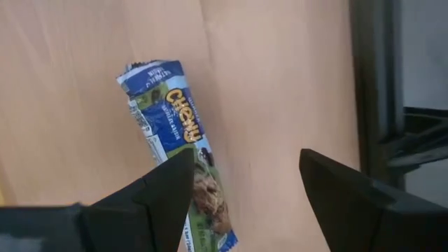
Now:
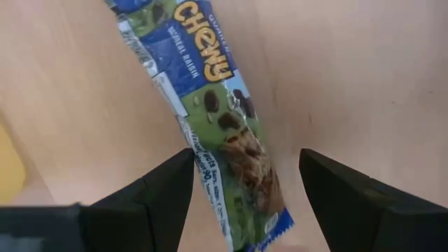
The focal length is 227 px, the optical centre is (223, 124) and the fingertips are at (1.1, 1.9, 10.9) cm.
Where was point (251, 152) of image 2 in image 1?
[210, 189]
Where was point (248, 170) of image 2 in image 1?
[207, 202]
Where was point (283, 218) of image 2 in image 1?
[230, 237]
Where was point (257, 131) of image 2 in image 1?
[215, 175]
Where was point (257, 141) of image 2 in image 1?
[214, 182]
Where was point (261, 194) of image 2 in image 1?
[216, 219]
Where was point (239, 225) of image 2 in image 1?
[200, 243]
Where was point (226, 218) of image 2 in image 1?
[191, 238]
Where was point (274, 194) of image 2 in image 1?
[224, 219]
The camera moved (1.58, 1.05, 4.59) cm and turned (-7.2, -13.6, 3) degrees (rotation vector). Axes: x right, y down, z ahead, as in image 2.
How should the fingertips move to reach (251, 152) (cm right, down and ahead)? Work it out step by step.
Same point in image 1: (210, 189)
Lens distortion: small
Corrected for the turn = (210, 189) rotated by (7.2, 13.6, -3) degrees = (267, 159)
Shift in x = 267 - 251 = 16 px
Pixels from centre = 267 - 223 = 44 px
Depth = (focal length * move right - pixels from centre * move ahead) / shift = (227 * 1.58 - 44 * 4.59) / 16 = (358.66 - 201.96) / 16 = 156.7 / 16 = 9.8 cm
Right of the camera = (x - centre x) * depth / focal length = (251 - 223) * 9.8 / 227 = 1.2 cm
Down from the camera = (y - centre y) * depth / focal length = (152 - 124) * 9.8 / 227 = 1.2 cm
From the fingertips = (right, down, depth) - fingertips = (1.2, 1.2, 9.8) - (1.1, 1.9, 10.9) = (0.1, -0.7, -1.1) cm
Between the fingers? yes
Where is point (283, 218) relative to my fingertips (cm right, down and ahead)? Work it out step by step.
Same point in image 1: (230, 237)
Lens distortion: small
Corrected for the turn = (230, 237) rotated by (7.2, 13.6, -3) degrees = (289, 205)
Shift in y = 205 - 218 = -13 px
Pixels from centre = 205 - 124 = 81 px
Depth = (focal length * move down - pixels from centre * move ahead) / shift = (227 * 1.05 - 81 * 4.59) / (-13) = (238.35 - 371.79) / (-13) = -133.44 / (-13) = 10.3 cm
Right of the camera = (x - centre x) * depth / focal length = (283 - 223) * 10.3 / 227 = 2.7 cm
Down from the camera = (y - centre y) * depth / focal length = (218 - 124) * 10.3 / 227 = 4.3 cm
From the fingertips = (right, down, depth) - fingertips = (2.7, 4.3, 10.3) - (1.1, 1.9, 10.9) = (1.6, 2.4, -0.6) cm
Between the fingers? no
